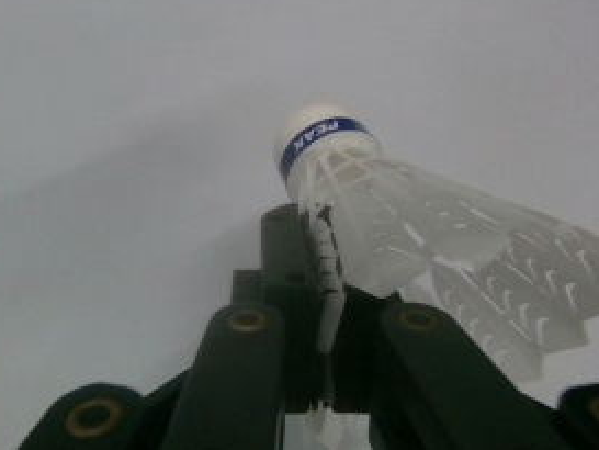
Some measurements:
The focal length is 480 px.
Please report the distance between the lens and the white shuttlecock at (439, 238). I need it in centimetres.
9.4 cm
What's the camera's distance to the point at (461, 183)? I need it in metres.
0.225 m
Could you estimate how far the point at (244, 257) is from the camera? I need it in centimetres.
17.2 cm
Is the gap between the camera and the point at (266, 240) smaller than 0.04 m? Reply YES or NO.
NO
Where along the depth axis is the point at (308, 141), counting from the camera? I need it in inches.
4.8 in
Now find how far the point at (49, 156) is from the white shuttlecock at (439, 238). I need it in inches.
5.1 in
